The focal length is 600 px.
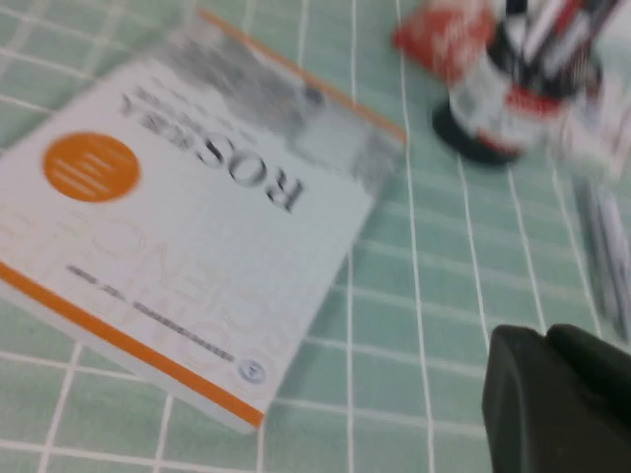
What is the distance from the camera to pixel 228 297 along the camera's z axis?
32.2cm

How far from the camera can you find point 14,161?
12.78 inches

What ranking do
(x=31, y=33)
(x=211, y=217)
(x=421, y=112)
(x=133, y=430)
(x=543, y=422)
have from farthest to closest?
(x=421, y=112)
(x=31, y=33)
(x=211, y=217)
(x=133, y=430)
(x=543, y=422)

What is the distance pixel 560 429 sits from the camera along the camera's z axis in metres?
0.075

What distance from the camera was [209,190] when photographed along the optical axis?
36.0 cm

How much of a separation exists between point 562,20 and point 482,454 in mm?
301

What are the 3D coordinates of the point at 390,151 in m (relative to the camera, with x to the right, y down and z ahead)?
(0.061, -0.069, 0.445)

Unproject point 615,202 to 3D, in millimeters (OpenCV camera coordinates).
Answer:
(272, -37, 535)

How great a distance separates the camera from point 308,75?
46.4 centimetres

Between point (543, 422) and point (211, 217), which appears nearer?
point (543, 422)

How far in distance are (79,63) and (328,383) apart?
10.74 inches

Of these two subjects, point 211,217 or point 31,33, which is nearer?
point 211,217

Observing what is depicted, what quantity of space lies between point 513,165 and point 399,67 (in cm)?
13.8

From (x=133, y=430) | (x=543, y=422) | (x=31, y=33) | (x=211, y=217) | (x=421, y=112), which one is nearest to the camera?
(x=543, y=422)

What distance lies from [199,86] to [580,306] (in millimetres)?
315

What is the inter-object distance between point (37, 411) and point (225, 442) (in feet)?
0.289

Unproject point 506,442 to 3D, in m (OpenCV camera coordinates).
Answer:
(0.034, 0.034, 0.104)

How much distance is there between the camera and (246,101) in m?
0.421

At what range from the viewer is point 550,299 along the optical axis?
43.5 centimetres

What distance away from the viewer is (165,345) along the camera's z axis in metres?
0.295

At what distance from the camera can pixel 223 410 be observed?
289 mm

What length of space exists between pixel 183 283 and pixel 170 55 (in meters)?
0.187

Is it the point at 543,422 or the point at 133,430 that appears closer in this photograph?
the point at 543,422
